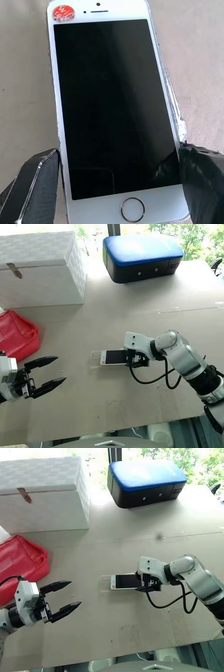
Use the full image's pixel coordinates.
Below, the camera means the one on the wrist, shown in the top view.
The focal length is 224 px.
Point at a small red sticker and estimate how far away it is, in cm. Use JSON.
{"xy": [62, 11], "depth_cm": 11.8}
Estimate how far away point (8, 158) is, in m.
0.11
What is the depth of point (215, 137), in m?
0.12
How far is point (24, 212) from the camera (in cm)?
6.0
